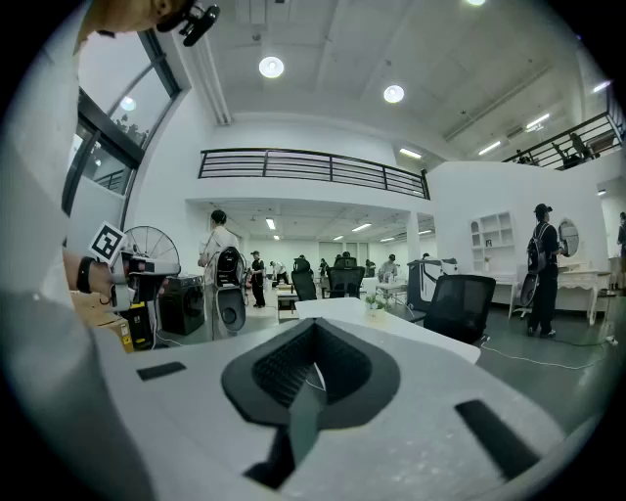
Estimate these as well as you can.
more remote of the spot at x=344, y=167 and the spot at x=192, y=307: The spot at x=344, y=167
more remote of the spot at x=352, y=240 and the spot at x=418, y=187: The spot at x=352, y=240
more remote of the spot at x=264, y=147 and the spot at x=251, y=319: The spot at x=264, y=147
the spot at x=350, y=174 camera depth: 351 cm
